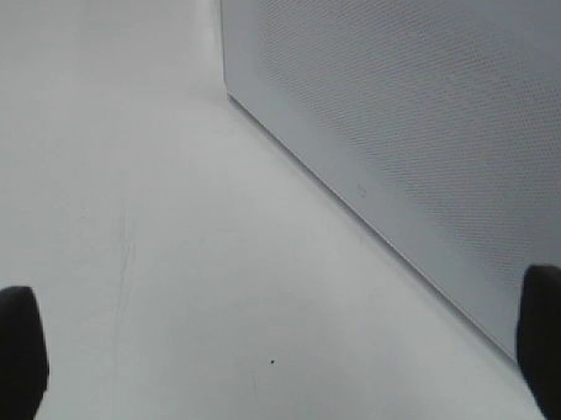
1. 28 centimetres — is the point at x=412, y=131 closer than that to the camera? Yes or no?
No
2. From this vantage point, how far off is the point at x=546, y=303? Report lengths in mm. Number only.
111
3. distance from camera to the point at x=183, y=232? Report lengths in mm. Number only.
457
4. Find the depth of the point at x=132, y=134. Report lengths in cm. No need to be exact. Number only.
52
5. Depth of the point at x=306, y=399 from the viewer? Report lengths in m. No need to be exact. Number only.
0.38
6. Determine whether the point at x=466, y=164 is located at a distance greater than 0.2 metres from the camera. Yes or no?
Yes
